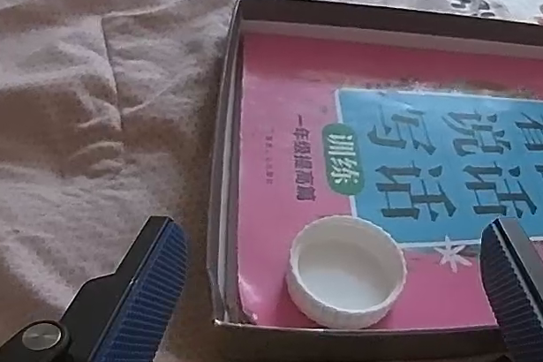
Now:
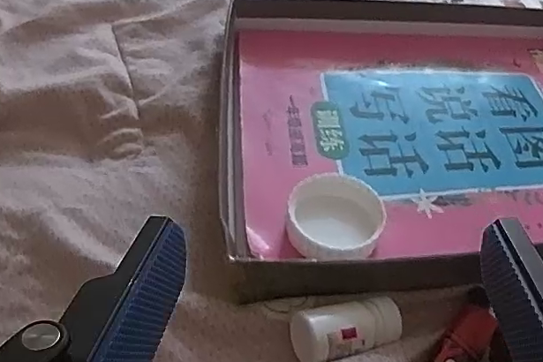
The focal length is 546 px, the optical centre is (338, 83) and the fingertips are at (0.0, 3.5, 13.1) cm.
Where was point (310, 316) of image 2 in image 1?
out of view
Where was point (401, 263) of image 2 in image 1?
[421, 333]
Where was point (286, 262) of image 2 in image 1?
[283, 329]
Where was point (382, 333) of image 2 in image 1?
out of view
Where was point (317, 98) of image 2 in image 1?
[330, 119]
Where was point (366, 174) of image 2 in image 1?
[384, 215]
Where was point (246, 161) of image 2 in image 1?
[243, 191]
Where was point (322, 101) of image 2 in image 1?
[336, 122]
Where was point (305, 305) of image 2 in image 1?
out of view
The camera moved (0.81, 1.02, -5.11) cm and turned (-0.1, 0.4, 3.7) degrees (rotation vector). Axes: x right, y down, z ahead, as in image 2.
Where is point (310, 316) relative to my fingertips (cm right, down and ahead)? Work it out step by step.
Same point in image 1: out of view, so can't triangulate
Estimated depth ≈ 22.2 cm
Right of the camera ≈ -1.2 cm
Down from the camera ≈ 10.1 cm
From the fingertips = (right, down, depth) - fingertips = (-1.2, 10.1, 22.2) - (0.0, 3.5, 13.1) = (-1.2, 6.6, 9.1) cm
If I closed now, would that point be between the fingertips? no
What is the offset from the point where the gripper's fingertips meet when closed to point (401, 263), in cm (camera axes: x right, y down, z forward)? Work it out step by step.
Same point in image 1: (421, 333)
Lens distortion: too large to triangulate
Estimated depth ≈ 24.1 cm
Right of the camera ≈ 2.9 cm
Down from the camera ≈ 8.3 cm
From the fingertips = (right, down, depth) - fingertips = (2.9, 8.3, 24.1) - (0.0, 3.5, 13.1) = (2.9, 4.8, 11.0) cm
If I closed now, would that point be between the fingertips? no
